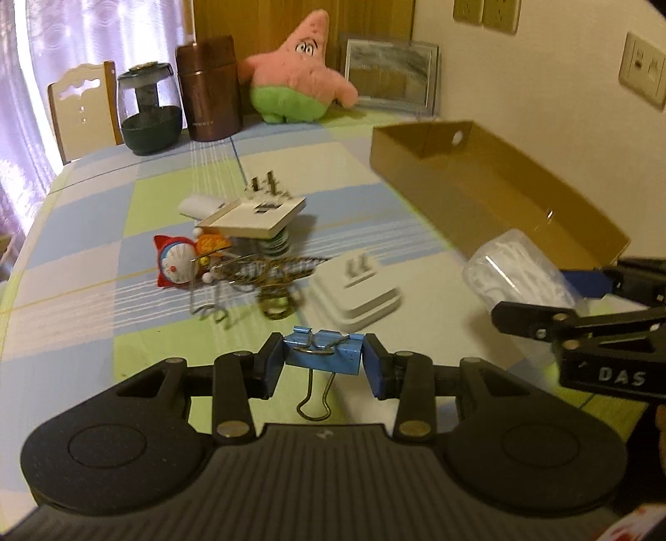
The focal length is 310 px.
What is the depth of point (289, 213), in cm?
30.0
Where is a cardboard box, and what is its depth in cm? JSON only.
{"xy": [477, 188], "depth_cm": 41.9}
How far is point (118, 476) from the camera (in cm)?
3.8
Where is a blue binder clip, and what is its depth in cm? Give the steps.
Position in the image: (334, 352)
Endpoints: (286, 345), (360, 355)
Size in the image = sqrt((360 - 286)^2 + (355 - 345)^2) = 75 px
Actual size: about 3.3 cm
Depth = focal length * actual size / size in the image = 310 * 3.3 / 75 = 13.6 cm
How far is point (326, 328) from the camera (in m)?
0.26
